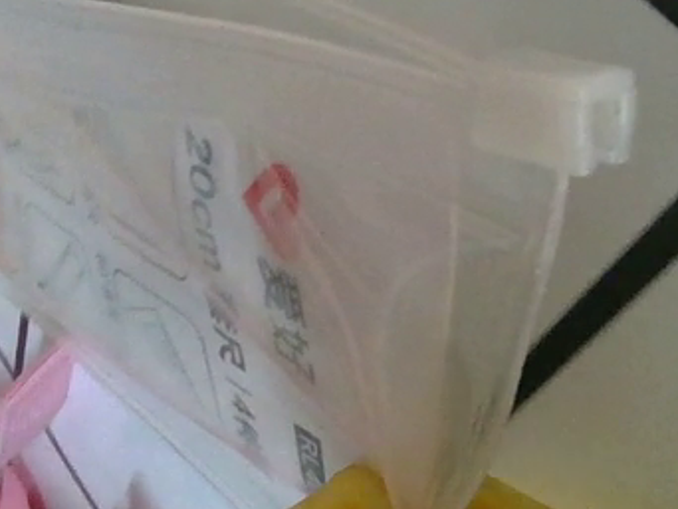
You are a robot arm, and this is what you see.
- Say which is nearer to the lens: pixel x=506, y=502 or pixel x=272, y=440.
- pixel x=506, y=502
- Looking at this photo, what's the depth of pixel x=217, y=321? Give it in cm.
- 12.2 centimetres
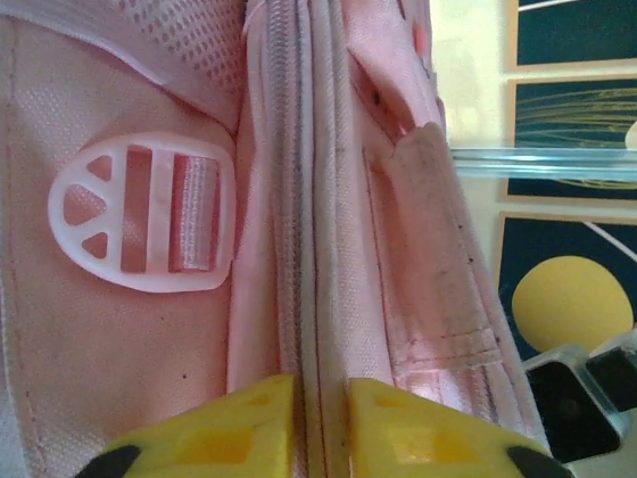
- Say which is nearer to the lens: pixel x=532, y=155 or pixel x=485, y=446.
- pixel x=485, y=446
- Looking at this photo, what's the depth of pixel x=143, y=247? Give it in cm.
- 9.8 centimetres
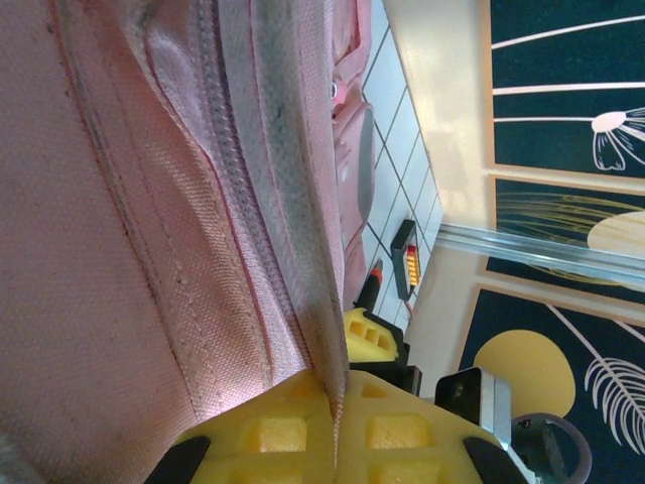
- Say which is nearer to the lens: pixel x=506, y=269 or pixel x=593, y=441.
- pixel x=593, y=441
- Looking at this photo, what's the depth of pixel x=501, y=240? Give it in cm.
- 86.4 centimetres
